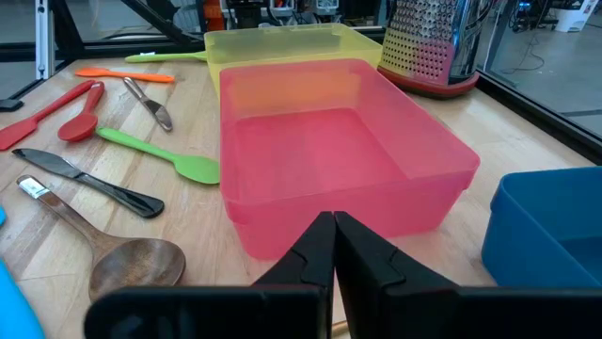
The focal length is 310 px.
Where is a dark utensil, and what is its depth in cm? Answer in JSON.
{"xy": [147, 206], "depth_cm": 27.5}
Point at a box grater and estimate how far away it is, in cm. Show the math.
Position in the image: (434, 27)
Endpoints: (386, 32), (476, 50)
Size in the image = √((476 - 386)² + (50 - 32)²) = 92 px
Physical size ≈ 13.4 cm
Distance = focal length · physical size / size in the image = 310 · 13.4 / 92 = 45.2 cm
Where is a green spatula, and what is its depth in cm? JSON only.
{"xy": [198, 168], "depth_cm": 32.7}
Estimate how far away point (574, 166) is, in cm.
32.6
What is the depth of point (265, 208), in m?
0.188
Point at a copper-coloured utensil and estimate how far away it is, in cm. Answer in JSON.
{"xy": [141, 262], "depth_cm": 21.7}
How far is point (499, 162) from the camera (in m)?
0.336
